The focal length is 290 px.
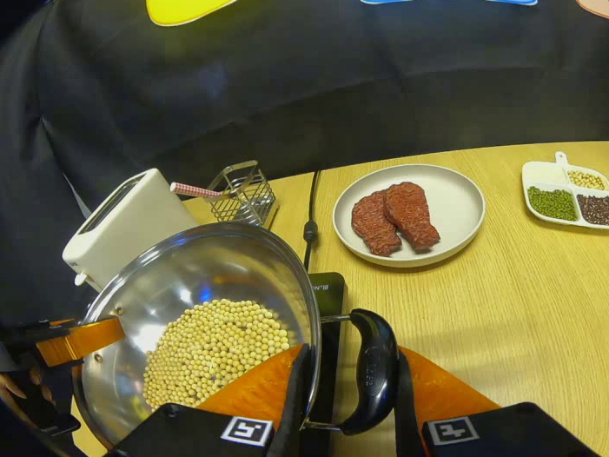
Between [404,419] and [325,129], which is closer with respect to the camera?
[404,419]

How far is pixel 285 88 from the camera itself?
0.491 metres

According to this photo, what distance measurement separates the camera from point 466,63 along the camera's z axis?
36.7 centimetres

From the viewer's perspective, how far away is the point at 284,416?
0.252ft

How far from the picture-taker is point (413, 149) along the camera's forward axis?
522mm

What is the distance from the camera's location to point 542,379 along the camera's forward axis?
5.69 inches

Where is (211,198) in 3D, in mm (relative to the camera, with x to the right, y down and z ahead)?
(-149, -53, 427)

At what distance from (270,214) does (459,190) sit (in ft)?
1.000

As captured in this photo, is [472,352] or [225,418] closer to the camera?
[225,418]

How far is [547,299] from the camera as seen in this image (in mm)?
200

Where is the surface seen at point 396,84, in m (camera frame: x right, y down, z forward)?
(0.160, -0.305, 0.437)

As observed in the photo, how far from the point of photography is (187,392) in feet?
0.586

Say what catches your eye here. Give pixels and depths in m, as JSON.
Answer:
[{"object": "table", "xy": [572, 321], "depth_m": 0.166}]

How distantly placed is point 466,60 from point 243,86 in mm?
438

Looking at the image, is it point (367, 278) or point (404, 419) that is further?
point (367, 278)

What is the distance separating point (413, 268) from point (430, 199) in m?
0.141

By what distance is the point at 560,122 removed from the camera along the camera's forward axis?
36.0 centimetres

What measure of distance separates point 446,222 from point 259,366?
0.320 m
